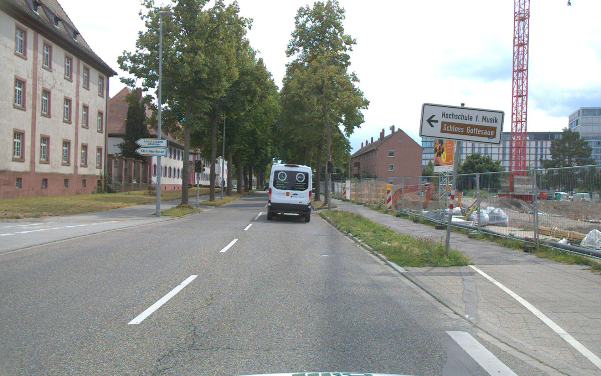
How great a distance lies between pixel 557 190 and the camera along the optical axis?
11.8 metres

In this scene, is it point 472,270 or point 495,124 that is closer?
point 472,270

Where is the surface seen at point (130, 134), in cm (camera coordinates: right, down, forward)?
(-2210, -605, 6389)

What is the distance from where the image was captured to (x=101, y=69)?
156ft

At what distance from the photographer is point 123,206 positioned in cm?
2884

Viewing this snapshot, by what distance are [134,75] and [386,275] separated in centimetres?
2291

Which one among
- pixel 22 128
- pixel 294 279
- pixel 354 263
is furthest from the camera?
pixel 22 128

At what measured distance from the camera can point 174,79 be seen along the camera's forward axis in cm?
2627

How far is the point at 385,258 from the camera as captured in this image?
1144cm

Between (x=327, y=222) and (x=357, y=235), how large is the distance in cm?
836

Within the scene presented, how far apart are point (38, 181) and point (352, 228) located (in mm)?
28000

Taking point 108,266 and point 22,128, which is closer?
point 108,266

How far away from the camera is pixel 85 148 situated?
1796 inches

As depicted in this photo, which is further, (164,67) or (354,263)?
(164,67)

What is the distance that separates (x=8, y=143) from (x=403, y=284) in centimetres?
3197

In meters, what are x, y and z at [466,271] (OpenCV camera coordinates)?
(3.09, 1.59, 9.68)

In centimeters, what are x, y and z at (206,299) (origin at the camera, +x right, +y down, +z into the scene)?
(-134, 147, 684)

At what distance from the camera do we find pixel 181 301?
6650 mm

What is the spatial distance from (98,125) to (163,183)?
92.0ft

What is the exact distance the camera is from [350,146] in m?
45.0

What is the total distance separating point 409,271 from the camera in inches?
387

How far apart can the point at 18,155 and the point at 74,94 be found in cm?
998

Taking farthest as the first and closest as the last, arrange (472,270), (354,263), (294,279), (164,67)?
(164,67)
(354,263)
(472,270)
(294,279)
